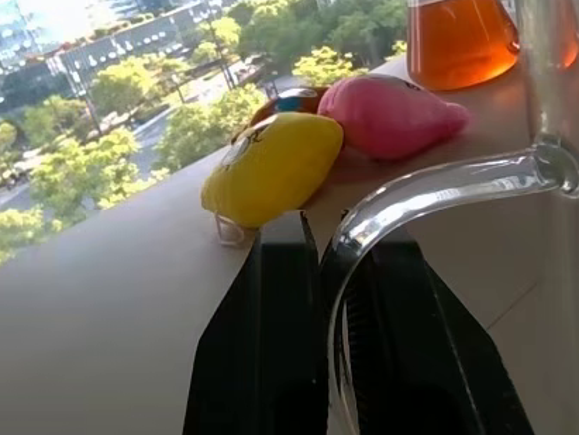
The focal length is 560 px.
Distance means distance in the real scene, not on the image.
Work out how far point (347,265) is from point (343,92). Reply in plain English.
It comes to 32.0 centimeters.
Work out how far point (213,275) is from point (268,254). Reply in plain English.
It comes to 26.1 centimeters.
Work out how far point (440,72) is from point (217,392). Reply in plain English.
It comes to 46.0 centimeters.
I'd like the distance from the camera to point (347,265). Reply in plain English.
Close to 8.1 centimeters.
quick q: point (268,254) under 3.3 centimeters from the cam? Return a boolean.
false
Estimate the distance from the camera to point (510,399). Reply in plain English.
Looks like 6.3 centimeters.
At what distance from the camera does point (217,392) appear? Reply in plain English.
Roughly 6.2 centimeters.
distance from camera to point (213,275)? Reply in plain English.
33.4 centimeters or so.
